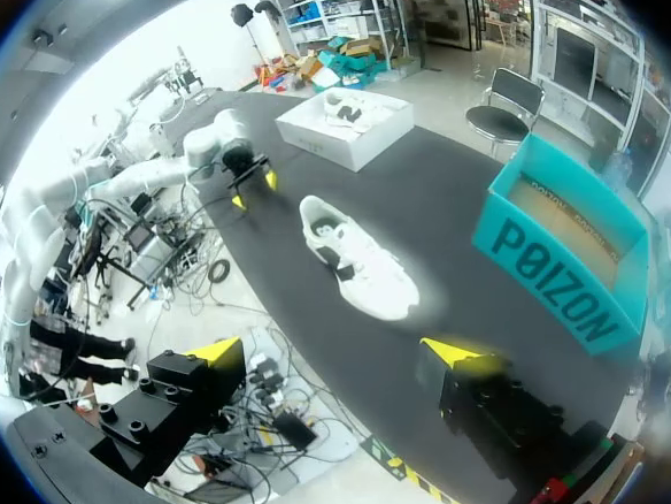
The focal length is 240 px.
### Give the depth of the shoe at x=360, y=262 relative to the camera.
40.7 centimetres

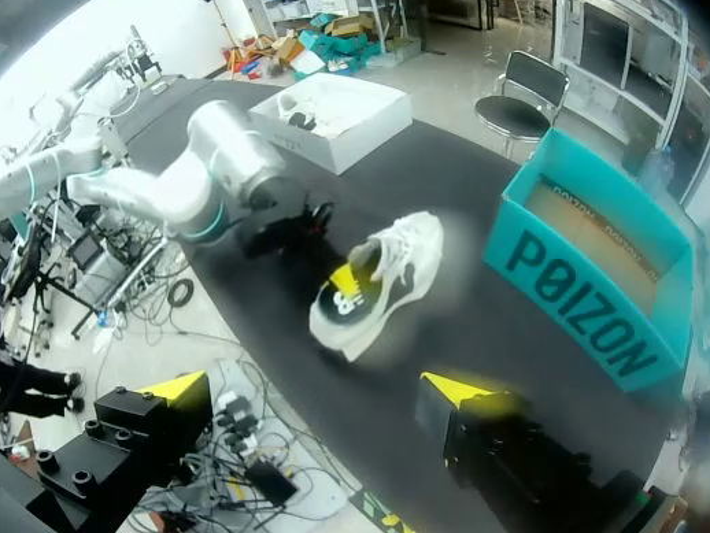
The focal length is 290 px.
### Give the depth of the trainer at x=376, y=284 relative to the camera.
38.2 centimetres

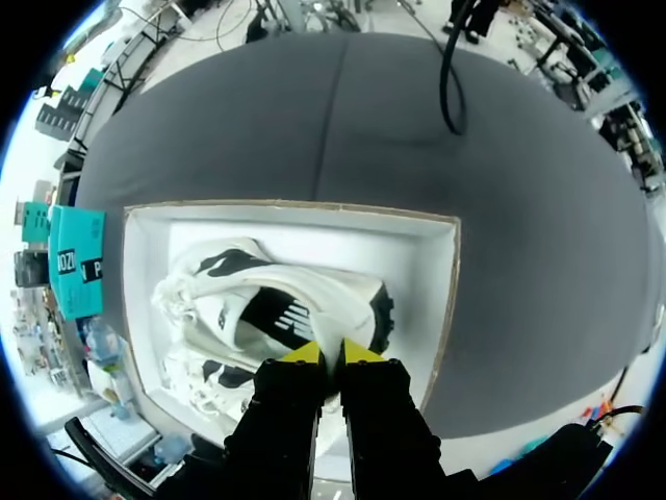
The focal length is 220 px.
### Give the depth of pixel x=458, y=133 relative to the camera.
22.7 centimetres

